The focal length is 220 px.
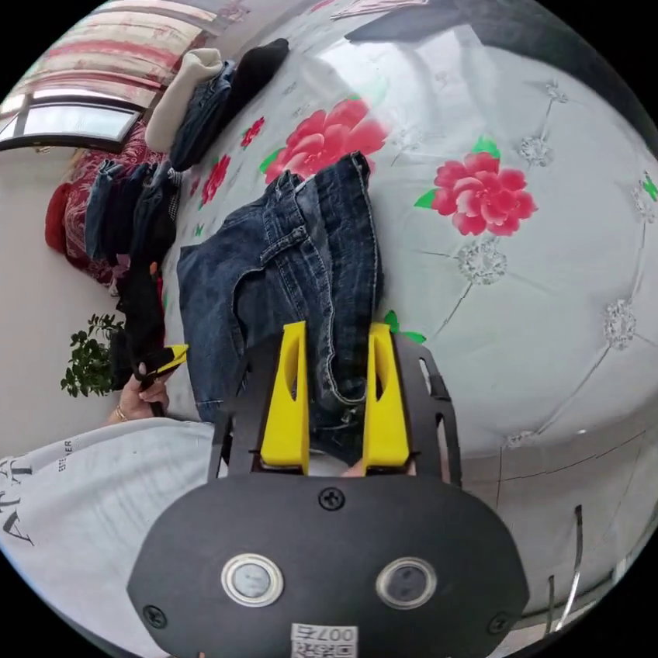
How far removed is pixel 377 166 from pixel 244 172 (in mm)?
273

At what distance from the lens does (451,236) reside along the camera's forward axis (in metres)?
0.124

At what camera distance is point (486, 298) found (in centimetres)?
11.1

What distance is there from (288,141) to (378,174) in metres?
0.183

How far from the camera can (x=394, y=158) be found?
147 millimetres

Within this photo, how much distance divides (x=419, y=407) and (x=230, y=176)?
1.575 ft

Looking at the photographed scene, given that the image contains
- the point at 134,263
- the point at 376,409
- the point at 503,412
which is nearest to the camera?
the point at 376,409

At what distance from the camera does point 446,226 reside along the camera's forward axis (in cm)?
12.6

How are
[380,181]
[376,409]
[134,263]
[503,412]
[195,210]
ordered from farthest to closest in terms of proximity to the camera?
1. [134,263]
2. [195,210]
3. [380,181]
4. [503,412]
5. [376,409]

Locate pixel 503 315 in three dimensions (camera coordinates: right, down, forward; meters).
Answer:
(0.103, -0.008, 0.104)

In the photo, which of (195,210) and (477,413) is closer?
(477,413)

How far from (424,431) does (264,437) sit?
0.173 ft

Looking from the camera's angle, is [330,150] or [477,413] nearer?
[477,413]

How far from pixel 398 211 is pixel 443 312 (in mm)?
83

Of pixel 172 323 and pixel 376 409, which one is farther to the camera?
pixel 172 323

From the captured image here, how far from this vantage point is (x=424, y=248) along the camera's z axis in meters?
0.135

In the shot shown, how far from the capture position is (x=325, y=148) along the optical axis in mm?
194

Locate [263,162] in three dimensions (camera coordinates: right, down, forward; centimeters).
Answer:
(-10.1, -25.7, 27.0)

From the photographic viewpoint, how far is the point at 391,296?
0.490 feet

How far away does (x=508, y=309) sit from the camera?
102 mm

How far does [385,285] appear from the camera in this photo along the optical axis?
0.501 ft

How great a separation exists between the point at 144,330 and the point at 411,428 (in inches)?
31.09

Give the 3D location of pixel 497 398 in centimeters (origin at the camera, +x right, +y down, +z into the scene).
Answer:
(10.1, 4.1, 10.3)
